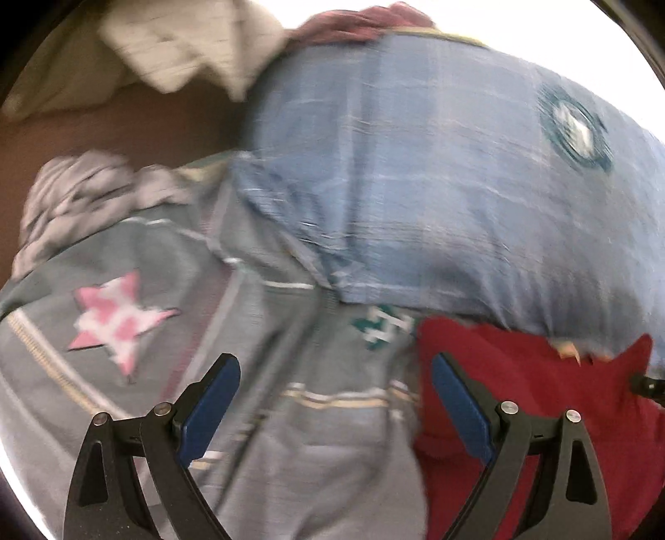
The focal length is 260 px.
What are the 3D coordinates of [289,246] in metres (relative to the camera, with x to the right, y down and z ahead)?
(-0.059, -0.045, 0.322)

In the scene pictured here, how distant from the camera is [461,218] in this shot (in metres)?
0.303

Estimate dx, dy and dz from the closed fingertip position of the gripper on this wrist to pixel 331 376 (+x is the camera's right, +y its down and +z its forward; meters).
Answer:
(-0.003, 0.057, 0.105)

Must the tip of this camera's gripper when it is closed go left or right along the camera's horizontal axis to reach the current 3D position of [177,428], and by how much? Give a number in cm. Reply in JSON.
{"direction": "left", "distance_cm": 4.7}

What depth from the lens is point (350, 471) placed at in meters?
0.152

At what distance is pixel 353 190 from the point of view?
0.343 meters

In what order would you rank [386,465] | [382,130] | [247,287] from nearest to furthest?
[386,465], [247,287], [382,130]

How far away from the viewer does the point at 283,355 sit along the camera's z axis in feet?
0.800

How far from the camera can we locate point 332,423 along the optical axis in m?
0.192

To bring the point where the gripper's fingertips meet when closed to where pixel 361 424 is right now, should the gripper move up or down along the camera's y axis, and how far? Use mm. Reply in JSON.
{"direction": "down", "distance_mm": 83}

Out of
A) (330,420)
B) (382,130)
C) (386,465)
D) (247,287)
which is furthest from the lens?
(382,130)

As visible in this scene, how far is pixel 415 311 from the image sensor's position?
0.339 m

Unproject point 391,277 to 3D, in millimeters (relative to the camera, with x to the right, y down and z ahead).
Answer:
(79, -6, 359)

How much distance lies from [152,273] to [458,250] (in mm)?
356

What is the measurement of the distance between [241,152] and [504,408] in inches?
17.79

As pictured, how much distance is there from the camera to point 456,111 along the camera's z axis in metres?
0.277

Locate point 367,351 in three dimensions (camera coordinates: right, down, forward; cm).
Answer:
(3.3, 7.1, 25.4)

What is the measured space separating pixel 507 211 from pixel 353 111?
0.260 m

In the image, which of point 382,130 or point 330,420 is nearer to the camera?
point 330,420

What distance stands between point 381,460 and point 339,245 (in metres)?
0.276

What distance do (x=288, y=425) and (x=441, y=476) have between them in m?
0.131

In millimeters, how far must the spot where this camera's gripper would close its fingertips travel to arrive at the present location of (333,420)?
105

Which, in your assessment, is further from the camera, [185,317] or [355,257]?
[355,257]

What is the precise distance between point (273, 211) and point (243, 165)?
0.330ft

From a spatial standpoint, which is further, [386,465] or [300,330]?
[300,330]

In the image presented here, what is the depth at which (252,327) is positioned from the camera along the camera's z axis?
0.721 feet

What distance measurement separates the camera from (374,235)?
34.5 centimetres
